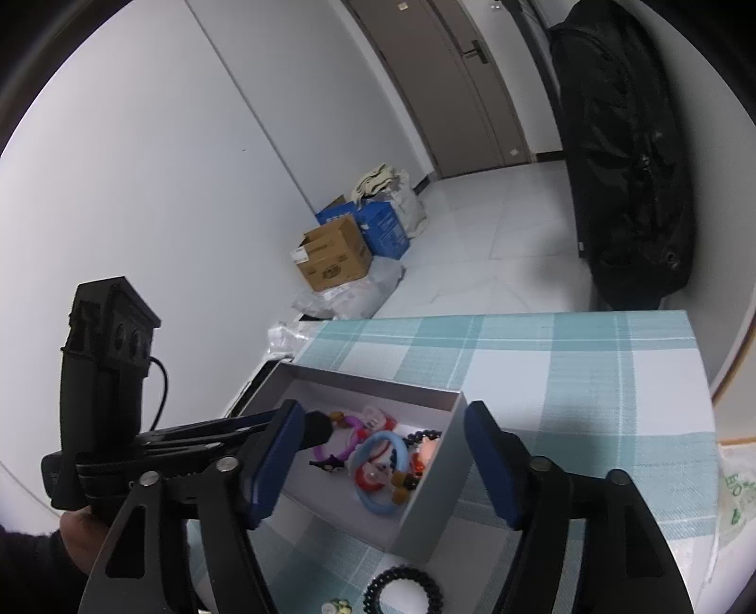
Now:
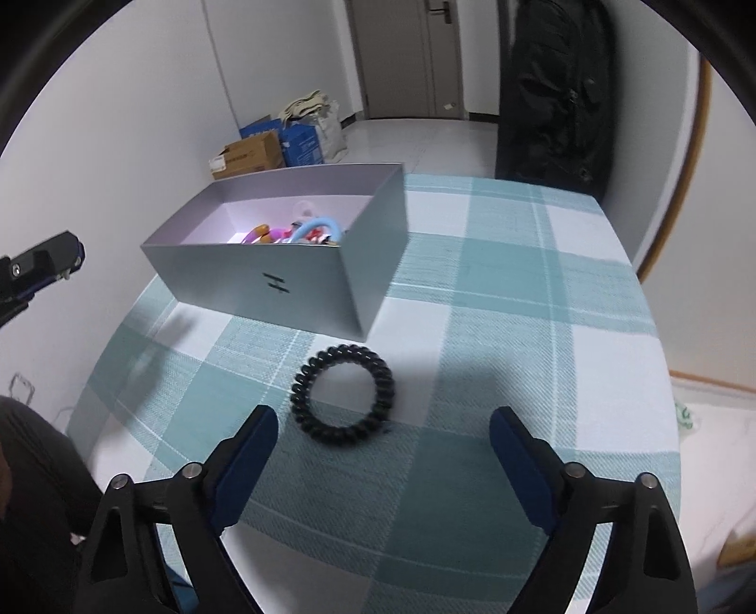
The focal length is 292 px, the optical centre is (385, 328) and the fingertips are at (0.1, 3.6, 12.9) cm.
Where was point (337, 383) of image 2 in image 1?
[399, 593]
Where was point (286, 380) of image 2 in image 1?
[362, 581]
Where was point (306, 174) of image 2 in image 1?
[372, 381]
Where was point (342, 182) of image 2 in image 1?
[405, 395]
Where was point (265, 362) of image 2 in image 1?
[346, 563]
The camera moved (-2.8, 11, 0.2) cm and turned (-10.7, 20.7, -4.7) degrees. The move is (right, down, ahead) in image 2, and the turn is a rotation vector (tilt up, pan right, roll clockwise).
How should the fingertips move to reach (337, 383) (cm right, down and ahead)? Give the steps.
Match in image 1: (399, 593)
Lens distortion: too large to triangulate
Depth by eye ≈ 14.3 cm
Right of the camera = (x − centre x) × depth / focal length = (337 − 385) × 14.3 / 292 = -2.4 cm
Down from the camera = (y − centre y) × depth / focal length = (383 − 328) × 14.3 / 292 = 2.7 cm
From the fingertips = (right, down, depth) − fingertips = (-2.4, 2.7, 14.3) − (0.1, 3.6, 12.9) = (-2.5, -0.9, 1.4) cm
Would the fingertips close on that exact spot? no
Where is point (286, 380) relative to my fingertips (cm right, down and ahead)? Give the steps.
Match in image 1: (362, 581)
Lens distortion: too large to triangulate
Depth by eye ≈ 14.8 cm
Right of the camera ≈ -5.3 cm
Down from the camera ≈ 2.8 cm
From the fingertips = (right, down, depth) − fingertips = (-5.3, 2.8, 14.8) − (0.1, 3.6, 12.9) = (-5.4, -0.8, 1.9) cm
Would the fingertips close on that exact spot? no
